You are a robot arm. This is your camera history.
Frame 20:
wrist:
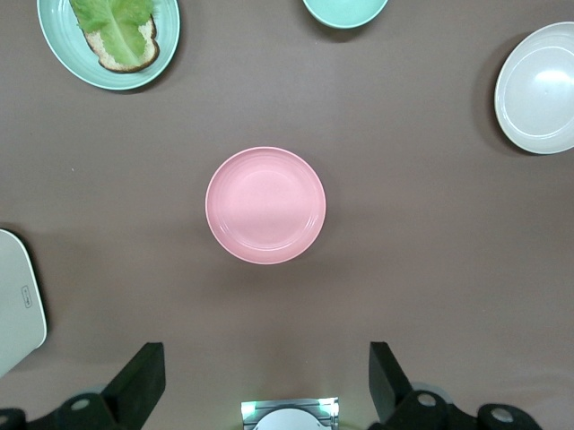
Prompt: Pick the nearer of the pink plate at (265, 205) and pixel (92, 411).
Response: pixel (92, 411)

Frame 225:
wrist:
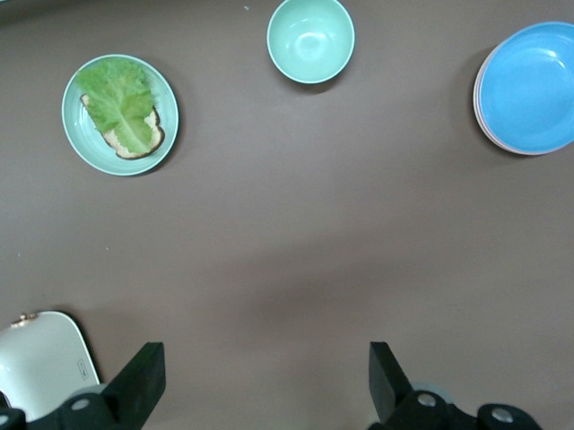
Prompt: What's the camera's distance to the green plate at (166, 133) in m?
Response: 0.602

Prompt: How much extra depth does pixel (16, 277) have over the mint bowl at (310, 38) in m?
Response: 0.089

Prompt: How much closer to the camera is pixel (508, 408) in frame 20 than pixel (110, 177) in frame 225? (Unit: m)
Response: 0.526

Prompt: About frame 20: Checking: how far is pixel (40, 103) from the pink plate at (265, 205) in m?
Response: 0.389

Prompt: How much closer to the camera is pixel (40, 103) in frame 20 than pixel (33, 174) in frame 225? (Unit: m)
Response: 0.083

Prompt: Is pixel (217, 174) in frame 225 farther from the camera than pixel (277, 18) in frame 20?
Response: yes

